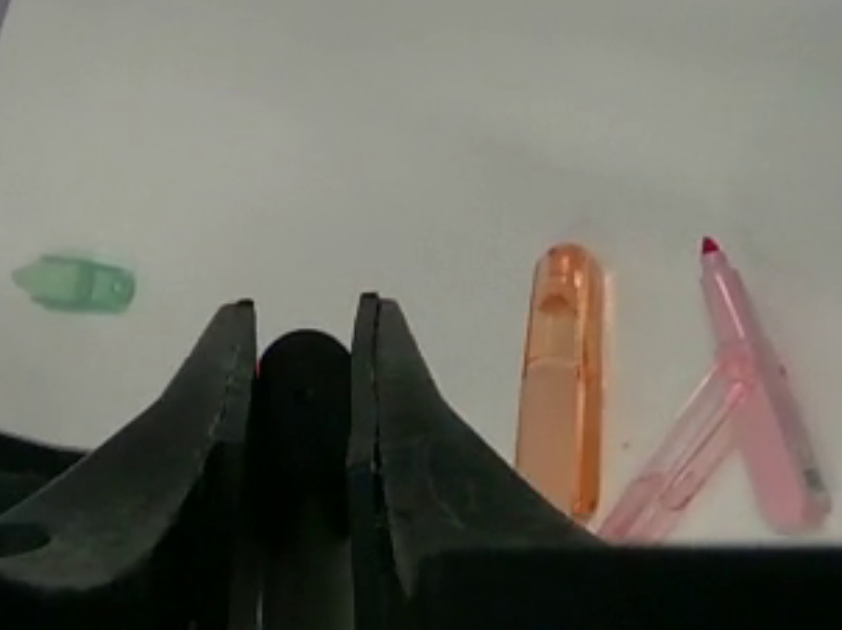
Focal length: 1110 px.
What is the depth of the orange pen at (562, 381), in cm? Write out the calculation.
Physical size ≈ 2.6 cm
Edge pixels: (521, 379), (604, 384)
Size in the image = √((604 - 521)² + (384 - 379)²) = 83 px
Distance = focal length × physical size / size in the image = 1110 × 2.6 / 83 = 34.8 cm
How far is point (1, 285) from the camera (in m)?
0.63
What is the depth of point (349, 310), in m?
0.43
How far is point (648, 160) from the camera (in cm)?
34.8
